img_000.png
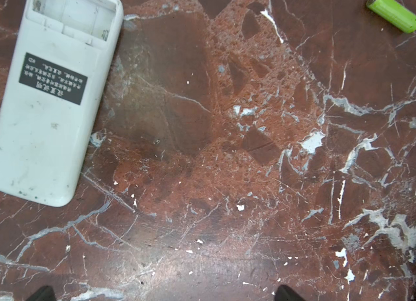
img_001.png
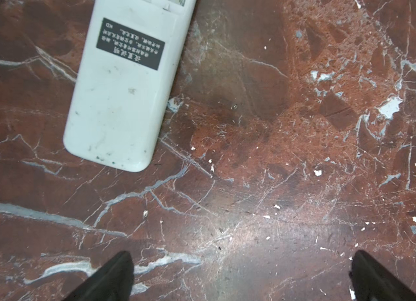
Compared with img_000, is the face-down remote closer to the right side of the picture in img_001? yes
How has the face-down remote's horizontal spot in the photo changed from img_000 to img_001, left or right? right
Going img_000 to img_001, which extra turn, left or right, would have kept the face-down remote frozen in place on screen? right
